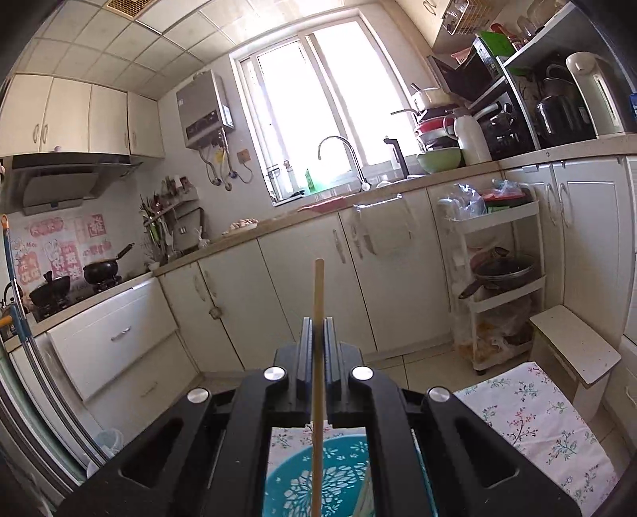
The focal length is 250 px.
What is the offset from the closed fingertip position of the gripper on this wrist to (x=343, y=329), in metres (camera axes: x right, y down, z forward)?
(0.110, 0.247, 0.937)

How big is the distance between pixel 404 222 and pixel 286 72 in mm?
1497

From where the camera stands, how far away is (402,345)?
103.9cm

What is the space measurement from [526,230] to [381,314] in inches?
28.12

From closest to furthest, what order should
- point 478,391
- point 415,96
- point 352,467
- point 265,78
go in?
1. point 352,467
2. point 478,391
3. point 415,96
4. point 265,78

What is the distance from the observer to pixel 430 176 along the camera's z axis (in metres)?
0.838

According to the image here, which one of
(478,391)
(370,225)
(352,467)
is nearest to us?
(352,467)

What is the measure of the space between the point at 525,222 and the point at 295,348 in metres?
1.004

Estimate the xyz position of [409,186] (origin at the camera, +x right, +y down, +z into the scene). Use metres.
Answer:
(0.349, -0.309, 0.863)

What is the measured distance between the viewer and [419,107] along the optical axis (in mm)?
1057

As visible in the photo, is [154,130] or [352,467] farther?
[154,130]

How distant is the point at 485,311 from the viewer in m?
0.765

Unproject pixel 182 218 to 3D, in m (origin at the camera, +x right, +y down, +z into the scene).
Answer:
(-0.991, -0.354, 1.574)

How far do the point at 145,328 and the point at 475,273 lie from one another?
149.8cm

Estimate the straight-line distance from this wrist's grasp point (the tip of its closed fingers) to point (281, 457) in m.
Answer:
0.310

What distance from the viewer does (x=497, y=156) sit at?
2.852 feet

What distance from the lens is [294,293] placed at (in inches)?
41.86

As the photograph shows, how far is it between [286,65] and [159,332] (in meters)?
1.983

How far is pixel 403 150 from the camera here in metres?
1.335

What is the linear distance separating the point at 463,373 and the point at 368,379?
1002mm

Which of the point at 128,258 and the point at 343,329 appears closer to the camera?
the point at 343,329

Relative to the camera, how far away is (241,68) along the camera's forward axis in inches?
54.87

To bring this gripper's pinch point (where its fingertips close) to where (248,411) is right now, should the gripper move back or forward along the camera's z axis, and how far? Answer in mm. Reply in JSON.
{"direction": "back", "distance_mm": 71}

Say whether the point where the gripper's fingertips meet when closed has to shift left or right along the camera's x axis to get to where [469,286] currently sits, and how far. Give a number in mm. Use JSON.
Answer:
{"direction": "right", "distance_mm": 460}

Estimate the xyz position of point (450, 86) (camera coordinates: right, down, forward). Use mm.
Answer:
(651, -884, 827)

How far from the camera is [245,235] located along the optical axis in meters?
1.041

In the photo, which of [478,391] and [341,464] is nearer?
[341,464]
